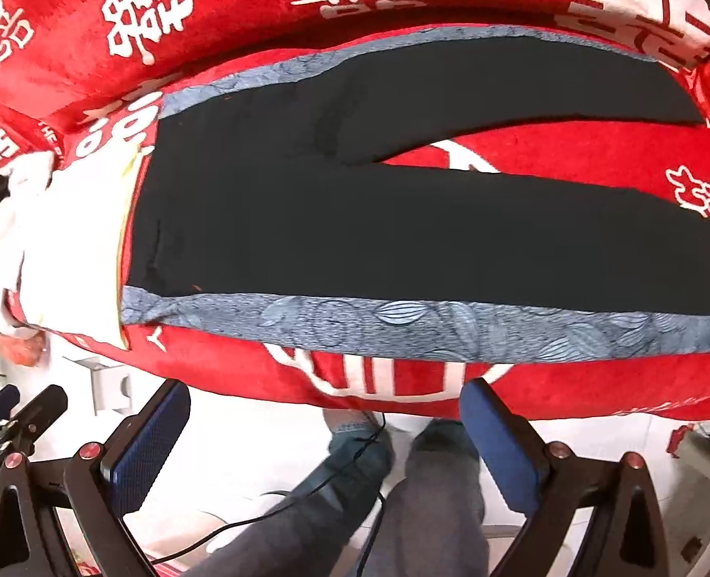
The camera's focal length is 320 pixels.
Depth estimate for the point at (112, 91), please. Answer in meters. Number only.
0.398
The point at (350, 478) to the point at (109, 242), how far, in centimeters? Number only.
56.7
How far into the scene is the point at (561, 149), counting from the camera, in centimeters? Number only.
25.0
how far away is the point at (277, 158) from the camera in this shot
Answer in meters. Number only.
0.316
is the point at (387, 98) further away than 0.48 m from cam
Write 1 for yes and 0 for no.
0
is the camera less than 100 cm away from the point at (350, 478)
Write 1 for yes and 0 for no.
1
